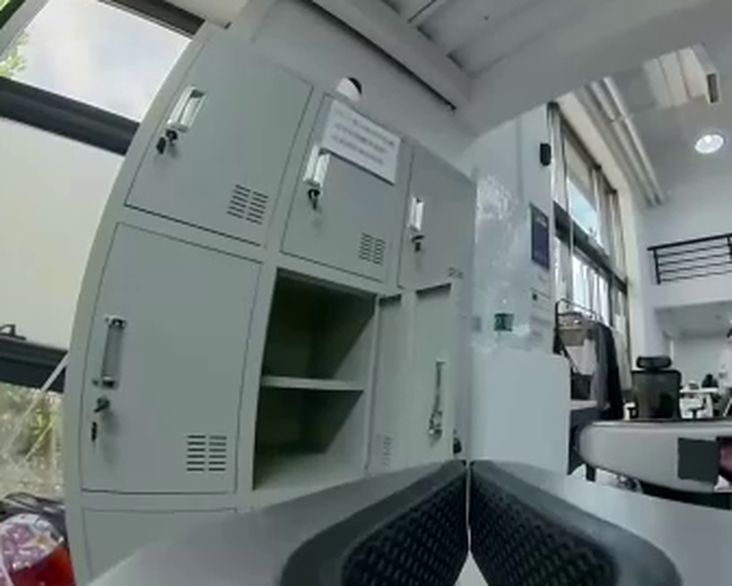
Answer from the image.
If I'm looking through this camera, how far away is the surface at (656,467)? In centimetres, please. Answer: 10.0 cm.
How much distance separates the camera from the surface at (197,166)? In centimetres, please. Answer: 58.3 cm.
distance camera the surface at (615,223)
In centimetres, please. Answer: 482.6 cm.
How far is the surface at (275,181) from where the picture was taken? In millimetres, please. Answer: 667 mm.
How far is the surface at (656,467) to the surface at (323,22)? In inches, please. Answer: 71.5 in.
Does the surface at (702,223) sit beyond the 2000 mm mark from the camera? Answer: Yes.
